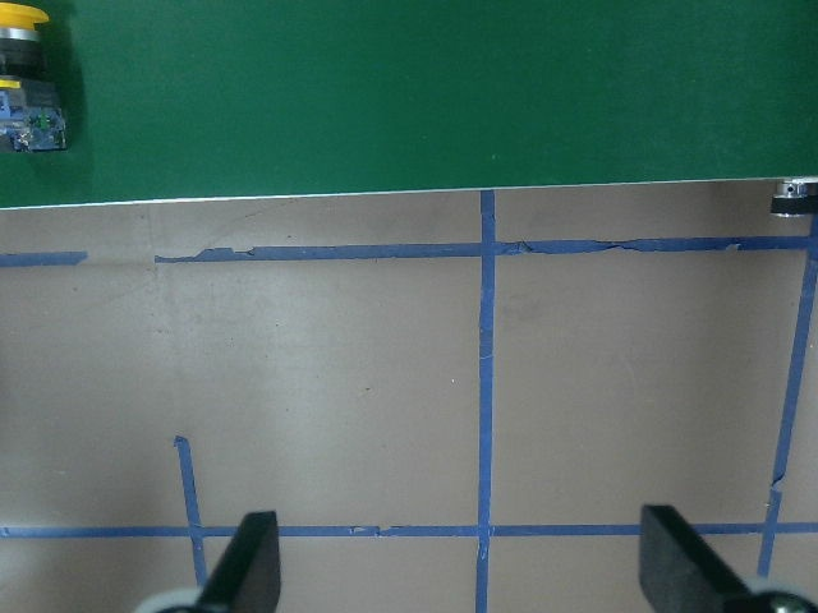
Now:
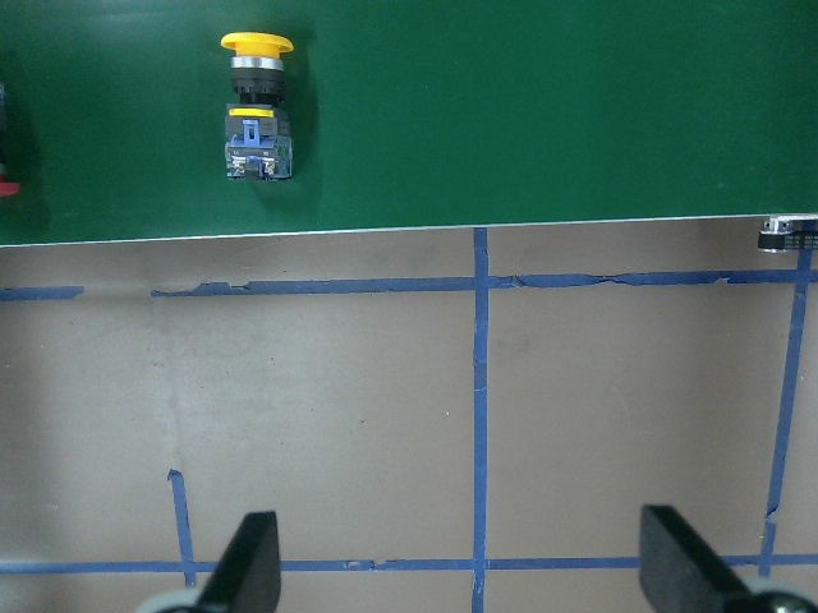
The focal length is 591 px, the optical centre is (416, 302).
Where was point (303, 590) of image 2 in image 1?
[309, 555]
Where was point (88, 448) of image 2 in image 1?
[94, 415]
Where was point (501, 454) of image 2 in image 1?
[507, 421]
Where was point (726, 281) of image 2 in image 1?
[737, 248]
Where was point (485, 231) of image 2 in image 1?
[492, 195]
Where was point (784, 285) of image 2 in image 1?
[795, 252]
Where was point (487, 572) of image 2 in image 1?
[491, 539]
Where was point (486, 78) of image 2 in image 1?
[495, 34]
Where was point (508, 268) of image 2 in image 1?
[515, 234]
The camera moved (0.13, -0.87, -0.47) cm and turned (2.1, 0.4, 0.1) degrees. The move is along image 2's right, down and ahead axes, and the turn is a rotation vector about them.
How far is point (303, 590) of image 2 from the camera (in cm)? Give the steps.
Match in image 1: (309, 555)
Lens distortion: small
With the camera's turn undone = (309, 555) rotated by (-2.1, -0.4, -0.1) degrees = (303, 582)
Shift in y = 582 - 590 = -8 px, too small to triangulate
Depth by eye ~ 50.0 cm
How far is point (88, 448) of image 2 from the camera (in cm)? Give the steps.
Match in image 1: (94, 415)
Lens distortion: small
With the camera's turn undone = (94, 415) rotated by (-2.1, -0.4, -0.1) degrees = (86, 439)
Shift in y = 439 - 448 = -9 px, too small to triangulate
Depth by eye ~ 47.6 cm
